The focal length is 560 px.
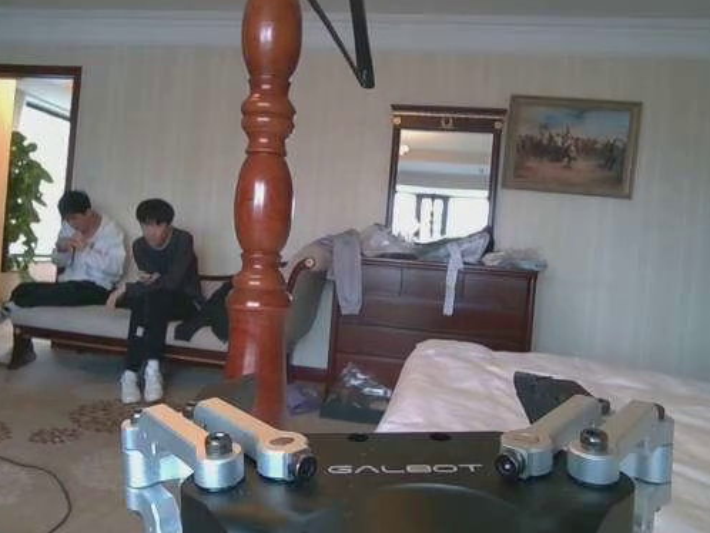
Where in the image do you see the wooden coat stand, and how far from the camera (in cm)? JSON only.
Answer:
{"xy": [263, 178], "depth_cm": 74.5}

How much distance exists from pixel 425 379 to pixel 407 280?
1989 mm

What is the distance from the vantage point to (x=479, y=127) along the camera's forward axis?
362.6 centimetres

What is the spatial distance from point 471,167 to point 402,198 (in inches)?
19.16

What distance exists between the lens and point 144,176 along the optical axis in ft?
13.310

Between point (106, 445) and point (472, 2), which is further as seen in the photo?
point (472, 2)

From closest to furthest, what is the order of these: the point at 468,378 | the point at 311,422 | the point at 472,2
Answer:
the point at 468,378
the point at 311,422
the point at 472,2

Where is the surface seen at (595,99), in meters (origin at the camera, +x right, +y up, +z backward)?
(1.536, 1.071, -3.545)

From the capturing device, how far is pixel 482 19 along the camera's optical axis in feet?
11.920

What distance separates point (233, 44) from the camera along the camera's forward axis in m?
3.936

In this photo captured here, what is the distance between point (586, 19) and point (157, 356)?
3.337 m

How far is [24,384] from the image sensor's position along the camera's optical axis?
311.0 cm

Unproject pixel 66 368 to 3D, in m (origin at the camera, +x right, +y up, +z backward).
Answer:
(-1.813, -0.641, -3.532)

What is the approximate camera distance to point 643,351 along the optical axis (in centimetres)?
350.8

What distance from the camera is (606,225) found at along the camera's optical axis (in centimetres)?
354.2

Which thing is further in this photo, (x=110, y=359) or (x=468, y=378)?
(x=110, y=359)

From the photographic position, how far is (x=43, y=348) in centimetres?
399.4

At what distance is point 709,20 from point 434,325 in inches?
100.63
